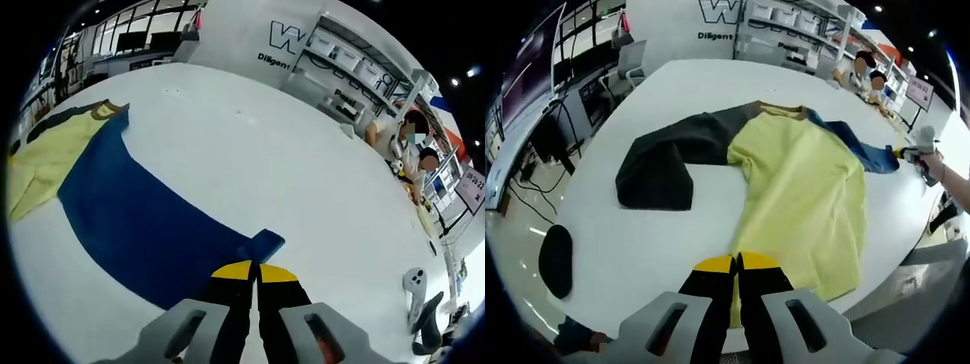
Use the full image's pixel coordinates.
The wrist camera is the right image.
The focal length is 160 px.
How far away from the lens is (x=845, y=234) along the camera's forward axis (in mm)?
168

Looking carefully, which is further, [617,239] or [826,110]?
[826,110]

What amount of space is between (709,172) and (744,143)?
0.248 ft

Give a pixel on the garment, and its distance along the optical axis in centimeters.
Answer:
(803,190), 20.5 centimeters

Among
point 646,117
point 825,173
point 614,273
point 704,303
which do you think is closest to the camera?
point 704,303

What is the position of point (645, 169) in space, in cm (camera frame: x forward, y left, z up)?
(18.2, 10.8, 1.6)

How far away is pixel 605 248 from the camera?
135mm

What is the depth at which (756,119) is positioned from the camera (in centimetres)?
30.9

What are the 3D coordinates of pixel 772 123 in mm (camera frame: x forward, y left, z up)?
(308, -83, 120)

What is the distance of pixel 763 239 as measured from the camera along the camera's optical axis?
16.3 cm

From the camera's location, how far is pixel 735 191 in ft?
0.67

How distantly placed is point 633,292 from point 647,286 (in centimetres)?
2.1

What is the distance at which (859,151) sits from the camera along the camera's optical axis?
29.0cm

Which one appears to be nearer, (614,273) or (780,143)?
(614,273)

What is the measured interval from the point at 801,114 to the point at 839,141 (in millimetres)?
119

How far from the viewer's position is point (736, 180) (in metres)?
0.21

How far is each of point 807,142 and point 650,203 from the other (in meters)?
0.27

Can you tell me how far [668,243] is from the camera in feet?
0.51
